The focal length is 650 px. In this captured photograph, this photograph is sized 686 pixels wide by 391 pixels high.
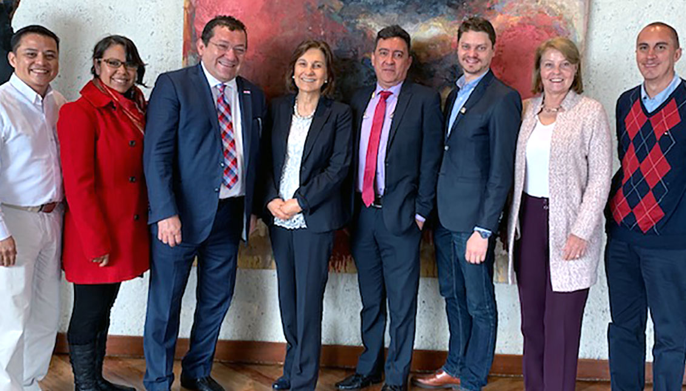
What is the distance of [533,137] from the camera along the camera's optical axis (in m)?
2.74

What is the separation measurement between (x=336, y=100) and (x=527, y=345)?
1546 mm

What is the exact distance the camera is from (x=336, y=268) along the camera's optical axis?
3.52 m

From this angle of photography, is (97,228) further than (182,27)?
No

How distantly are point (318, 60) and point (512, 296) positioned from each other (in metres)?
1.63

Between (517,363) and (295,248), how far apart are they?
146cm

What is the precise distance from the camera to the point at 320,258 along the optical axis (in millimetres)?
2953

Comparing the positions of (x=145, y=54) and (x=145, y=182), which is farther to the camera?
(x=145, y=54)

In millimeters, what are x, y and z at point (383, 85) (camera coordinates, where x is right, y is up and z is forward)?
(190, 522, 3105)

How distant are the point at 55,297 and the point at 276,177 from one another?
3.70 ft

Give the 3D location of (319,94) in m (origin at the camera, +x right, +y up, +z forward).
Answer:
(-0.11, 0.47, 3.04)

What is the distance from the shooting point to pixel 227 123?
2.94 meters

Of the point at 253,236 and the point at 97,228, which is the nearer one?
the point at 97,228

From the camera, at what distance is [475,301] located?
300 centimetres

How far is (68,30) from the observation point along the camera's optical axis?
347 centimetres

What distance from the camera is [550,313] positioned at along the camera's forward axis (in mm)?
2742

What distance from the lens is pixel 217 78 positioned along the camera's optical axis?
293 cm

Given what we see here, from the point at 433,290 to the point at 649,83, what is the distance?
4.89 ft

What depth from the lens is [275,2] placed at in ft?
11.1

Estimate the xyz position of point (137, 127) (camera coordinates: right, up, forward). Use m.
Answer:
(-0.90, 0.30, 2.88)

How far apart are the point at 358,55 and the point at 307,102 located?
1.79 feet
